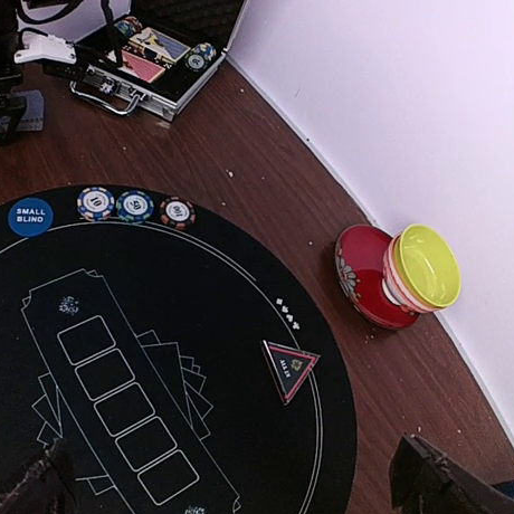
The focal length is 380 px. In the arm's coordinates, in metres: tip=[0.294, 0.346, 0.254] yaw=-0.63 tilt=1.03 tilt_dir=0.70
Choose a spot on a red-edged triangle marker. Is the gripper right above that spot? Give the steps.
Red-edged triangle marker: at (291, 365)
Where the gripper would land: (134, 474)
Gap right in the picture ≈ 0.150 m
Gap up in the picture ≈ 0.114 m
Picture right, in the arm's axes = (cos(yaw), sin(yaw)) = (cos(-0.63), sin(-0.63)) = (0.808, -0.589)
Picture up, in the arm's axes = (-sin(yaw), cos(yaw)) = (0.589, 0.808)
Move = gap right * picture right + gap up * picture up = 0.150 * (0.808, -0.589) + 0.114 * (0.589, 0.808) = (0.188, 0.004) m
New position = tip + move = (0.294, 0.346) + (0.188, 0.004) = (0.482, 0.350) m
Distance to move = sqrt(0.188^2 + 0.004^2) = 0.188 m
Lined up (within 0.02 m)? 0.188 >= 0.02, so no
